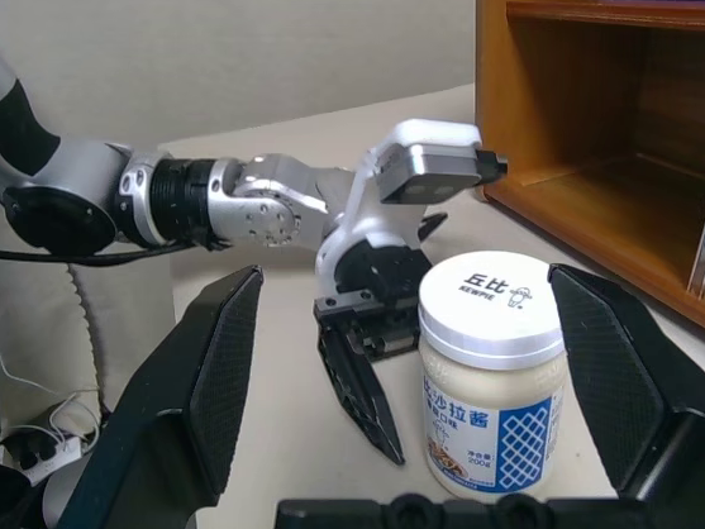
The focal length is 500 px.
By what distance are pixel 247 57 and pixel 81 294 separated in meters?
0.57

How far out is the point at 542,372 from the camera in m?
0.17

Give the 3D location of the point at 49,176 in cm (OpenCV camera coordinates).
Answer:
(-17.9, -5.2, 29.7)

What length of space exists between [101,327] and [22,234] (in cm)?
84.7

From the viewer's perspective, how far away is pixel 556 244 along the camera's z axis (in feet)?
1.20

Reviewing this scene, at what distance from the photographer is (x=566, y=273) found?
0.336 feet

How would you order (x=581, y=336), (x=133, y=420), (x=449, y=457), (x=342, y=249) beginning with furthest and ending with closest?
(x=342, y=249) > (x=449, y=457) > (x=581, y=336) > (x=133, y=420)

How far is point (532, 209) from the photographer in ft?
1.24

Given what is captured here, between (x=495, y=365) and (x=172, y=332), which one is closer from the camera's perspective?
(x=172, y=332)

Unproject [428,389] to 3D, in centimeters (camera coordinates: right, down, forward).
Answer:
(3.0, 5.0, 19.9)

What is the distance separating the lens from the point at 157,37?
2.859 ft

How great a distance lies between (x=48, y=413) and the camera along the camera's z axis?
3.738 ft

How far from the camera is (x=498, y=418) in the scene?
181 millimetres

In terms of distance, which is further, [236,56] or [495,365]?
[236,56]

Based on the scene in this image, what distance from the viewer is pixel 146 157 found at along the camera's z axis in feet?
1.06

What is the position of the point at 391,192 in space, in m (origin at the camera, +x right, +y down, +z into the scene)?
(0.018, -0.033, 0.232)

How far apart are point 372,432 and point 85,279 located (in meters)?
0.95

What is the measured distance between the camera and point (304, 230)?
0.32 metres

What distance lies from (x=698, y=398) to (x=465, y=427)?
5.10 inches

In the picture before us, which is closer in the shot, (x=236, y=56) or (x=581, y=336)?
(x=581, y=336)

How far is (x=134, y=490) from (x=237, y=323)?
0.113 feet

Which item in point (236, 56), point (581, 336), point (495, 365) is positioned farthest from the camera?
point (236, 56)

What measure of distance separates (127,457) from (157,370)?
0.01 m
